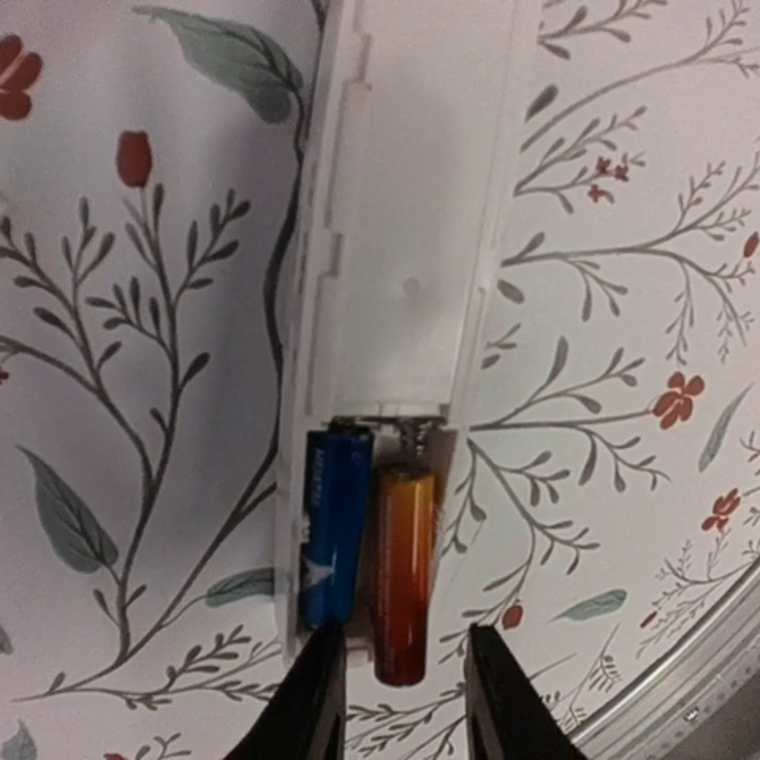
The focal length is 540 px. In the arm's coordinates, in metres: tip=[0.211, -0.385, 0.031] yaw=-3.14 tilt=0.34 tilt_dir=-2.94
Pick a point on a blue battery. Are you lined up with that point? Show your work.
Blue battery: pixel (338, 466)
Going straight down, the gripper lands at: (407, 651)
Error right in the picture ~ -0.009 m
Error up in the picture ~ 0.040 m
Picture right, in the arm's axes = (cos(yaw), sin(yaw)) = (cos(-3.14), sin(-3.14)) = (-1.000, -0.002)
Picture up, in the arm's axes = (-sin(yaw), cos(yaw)) = (0.002, -1.000)
Move = error right * picture right + error up * picture up = -0.009 * (-1.000, -0.002) + 0.040 * (0.002, -1.000) = (0.009, -0.040) m
Goal = tip + move = (0.211, -0.385) + (0.009, -0.040) = (0.220, -0.425) m
Length of the move = sqrt(0.009**2 + (-0.040)**2) = 0.041 m
Lined up (within 0.02 m)? 0.041 >= 0.02, so no
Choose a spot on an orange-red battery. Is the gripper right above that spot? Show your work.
Orange-red battery: pixel (404, 486)
Going straight down, the gripper lands at: (407, 651)
Error right in the picture ~ 0.002 m
Error up in the picture ~ 0.035 m
Picture right, in the arm's axes = (cos(yaw), sin(yaw)) = (cos(-3.14), sin(-3.14)) = (-1.000, -0.002)
Picture up, in the arm's axes = (-sin(yaw), cos(yaw)) = (0.002, -1.000)
Move = error right * picture right + error up * picture up = 0.002 * (-1.000, -0.002) + 0.035 * (0.002, -1.000) = (-0.002, -0.035) m
Goal = tip + move = (0.211, -0.385) + (-0.002, -0.035) = (0.209, -0.420) m
Length of the move = sqrt((-0.002)**2 + (-0.035)**2) = 0.035 m
Lined up (within 0.02 m)? 0.035 >= 0.02, so no
